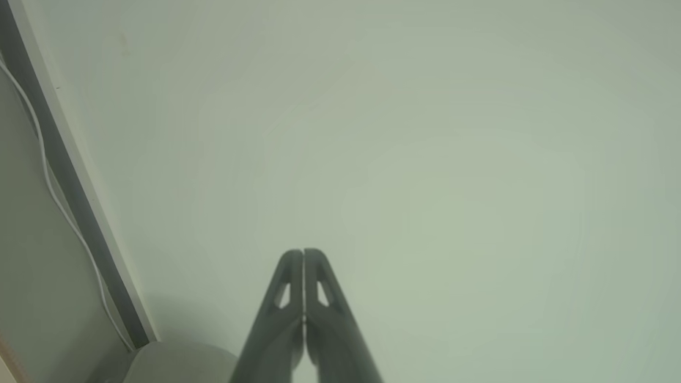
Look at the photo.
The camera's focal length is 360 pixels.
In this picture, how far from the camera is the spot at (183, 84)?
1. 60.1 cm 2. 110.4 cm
1
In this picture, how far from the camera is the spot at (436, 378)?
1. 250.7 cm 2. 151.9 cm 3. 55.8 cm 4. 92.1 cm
4
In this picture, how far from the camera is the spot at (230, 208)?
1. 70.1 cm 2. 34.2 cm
1
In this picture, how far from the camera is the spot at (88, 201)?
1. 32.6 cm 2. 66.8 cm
2
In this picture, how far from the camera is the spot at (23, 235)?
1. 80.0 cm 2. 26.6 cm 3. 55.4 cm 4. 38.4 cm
3
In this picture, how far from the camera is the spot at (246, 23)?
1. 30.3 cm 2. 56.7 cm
2
